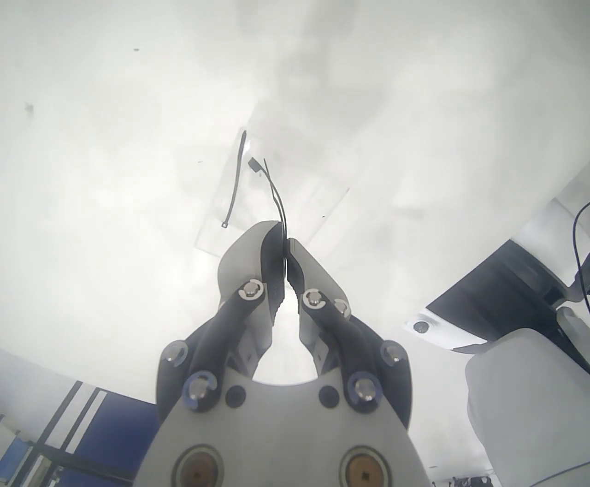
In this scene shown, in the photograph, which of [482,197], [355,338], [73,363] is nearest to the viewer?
[355,338]

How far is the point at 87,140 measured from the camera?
6.42 inches

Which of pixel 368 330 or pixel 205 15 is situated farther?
pixel 205 15

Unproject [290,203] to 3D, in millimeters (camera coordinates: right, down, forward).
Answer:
(4, -34, 186)

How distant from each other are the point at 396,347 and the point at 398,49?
0.543ft

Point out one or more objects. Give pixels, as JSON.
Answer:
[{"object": "clear plastic sheet", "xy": [298, 204]}, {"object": "thin black zip tie", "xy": [275, 198]}, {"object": "spare black zip tie", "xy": [237, 177]}]

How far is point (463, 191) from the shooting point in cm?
17.2

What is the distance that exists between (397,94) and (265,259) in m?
0.138

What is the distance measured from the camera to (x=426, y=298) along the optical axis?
0.782 feet

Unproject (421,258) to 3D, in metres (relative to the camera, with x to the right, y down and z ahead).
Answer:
(0.131, 0.015, 0.210)

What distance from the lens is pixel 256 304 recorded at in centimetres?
8.7

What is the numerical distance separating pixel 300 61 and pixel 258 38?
0.029m

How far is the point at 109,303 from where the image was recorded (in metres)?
0.269

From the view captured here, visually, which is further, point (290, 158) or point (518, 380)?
point (518, 380)

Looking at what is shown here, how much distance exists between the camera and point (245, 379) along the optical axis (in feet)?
0.206

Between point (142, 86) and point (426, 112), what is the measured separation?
194 mm

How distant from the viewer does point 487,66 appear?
0.126m

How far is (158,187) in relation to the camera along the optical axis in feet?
0.599
